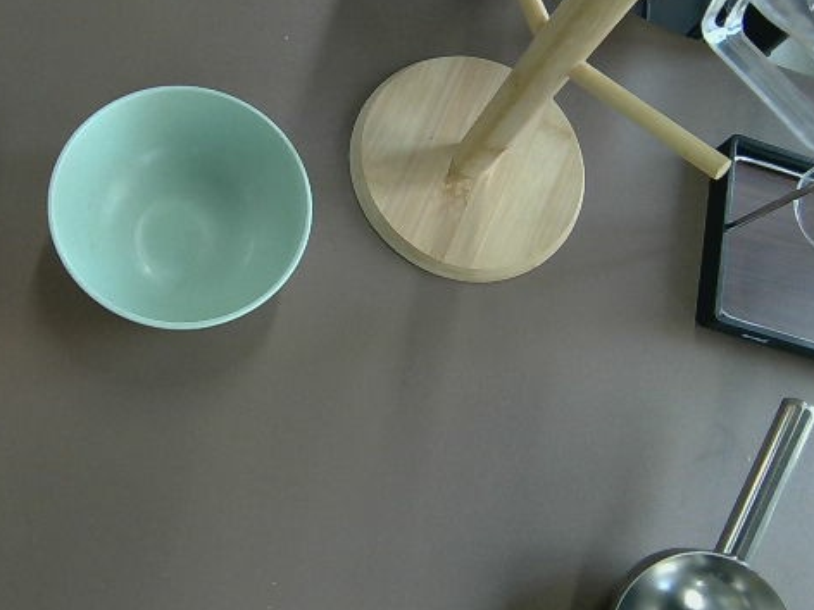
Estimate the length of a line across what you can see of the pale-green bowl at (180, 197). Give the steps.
True span ≈ 13.3 cm
Opposite edges: (49, 207), (311, 207)
Apparent span = 311 - 49 = 262 px
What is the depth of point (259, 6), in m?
0.518
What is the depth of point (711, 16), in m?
0.279
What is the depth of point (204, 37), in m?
0.505
